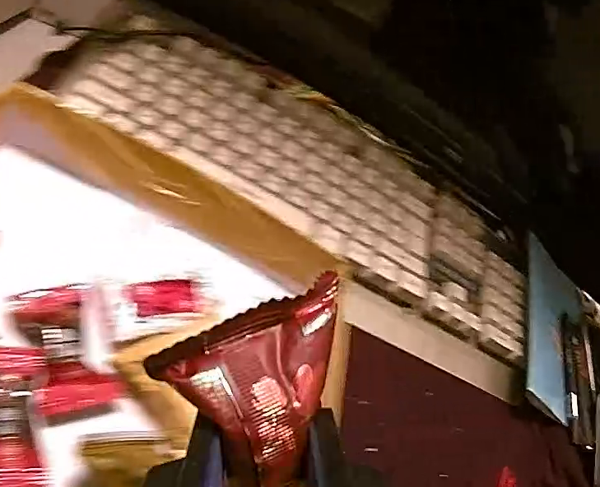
I'd like the distance from the camera to the surface at x=206, y=399. (in millimetres)
About 108 mm.
Which one is deeper in the image, the surface at x=439, y=335 or the surface at x=183, y=281?
The surface at x=439, y=335.
Is the surface at x=171, y=410 more in the foreground than the surface at x=548, y=8? Return a boolean.
True
The surface at x=171, y=410 from the surface at x=548, y=8, distance? (in millimetres)
About 355 mm.
Quick one: depth of the surface at x=520, y=136? (in millimetres)
About 395 mm.
Please tell me the depth of the surface at x=272, y=469 as seen from the camera. (in millimetres)
About 107 mm.
Kindly provide the distance between the surface at x=439, y=335 and the surface at x=206, y=399. (in millimetres)
About 299 mm.
What is the distance between the surface at x=183, y=281 and the surface at x=520, y=136, measured point to point? (in millimetres)
About 304 mm.
